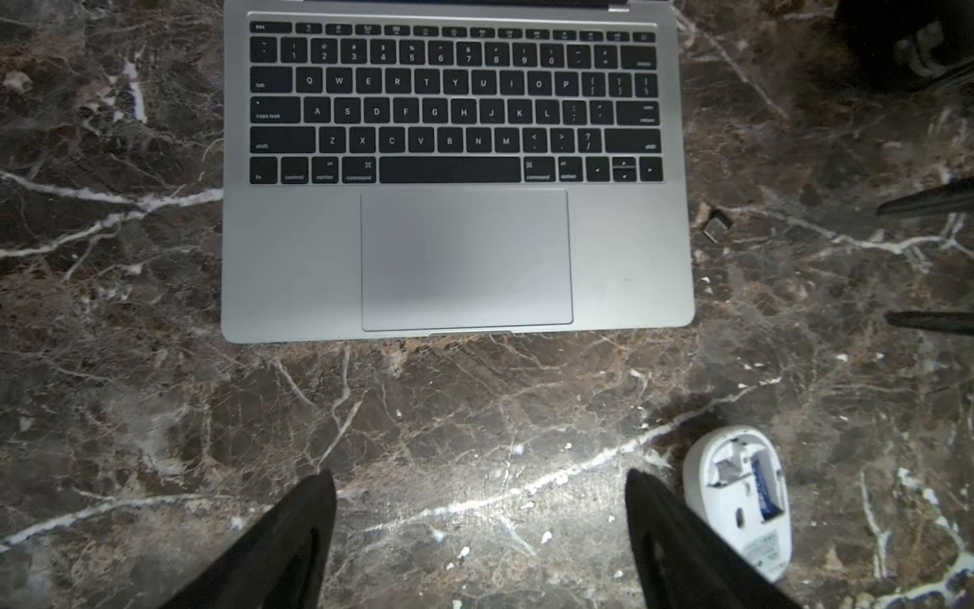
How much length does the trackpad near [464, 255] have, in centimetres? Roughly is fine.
13
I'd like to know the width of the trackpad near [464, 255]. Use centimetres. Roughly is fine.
8
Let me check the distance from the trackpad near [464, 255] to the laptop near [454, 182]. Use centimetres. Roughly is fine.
4
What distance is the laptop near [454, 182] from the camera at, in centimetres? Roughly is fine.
22
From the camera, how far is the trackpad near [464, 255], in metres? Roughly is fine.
0.22
